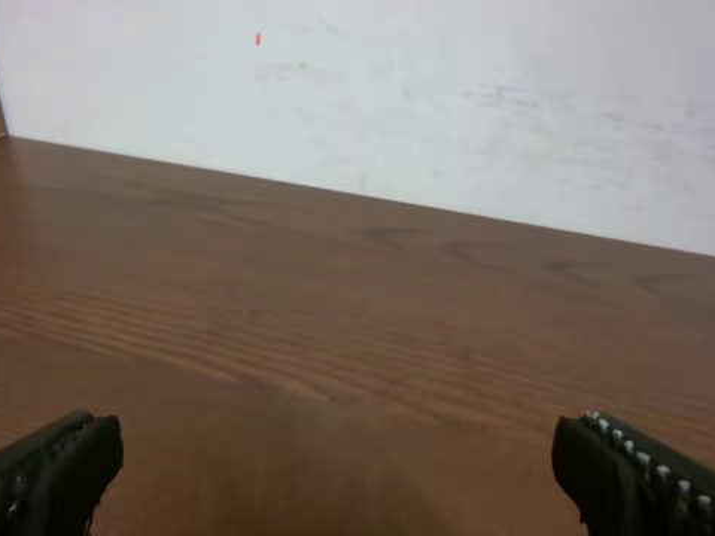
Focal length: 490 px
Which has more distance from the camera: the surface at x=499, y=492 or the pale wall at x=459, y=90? The pale wall at x=459, y=90
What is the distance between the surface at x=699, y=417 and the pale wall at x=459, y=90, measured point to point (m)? 0.389 m
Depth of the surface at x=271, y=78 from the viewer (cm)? 56.8 cm
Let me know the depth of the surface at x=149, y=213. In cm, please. 50.9 cm
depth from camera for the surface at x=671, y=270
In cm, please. 55.8 cm
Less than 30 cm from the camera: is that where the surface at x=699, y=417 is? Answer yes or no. No
